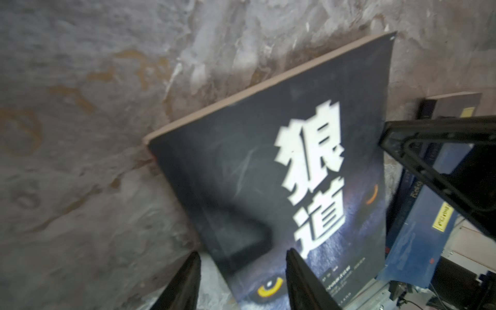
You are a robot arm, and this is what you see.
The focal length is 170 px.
Horizontal direction for moving the yellow label at [445, 213] to the dark portrait book at [271, 164]? (left/right)
Answer: Left
If the dark portrait book at [271, 164] stays put, does the yellow label at [445, 213] need a nudge closer to the camera or farther from the camera to meet it?
Answer: Closer
On the screen, to get to the dark portrait book at [271, 164], which vertical direction does the yellow label at [445, 213] need to take?
Answer: Up
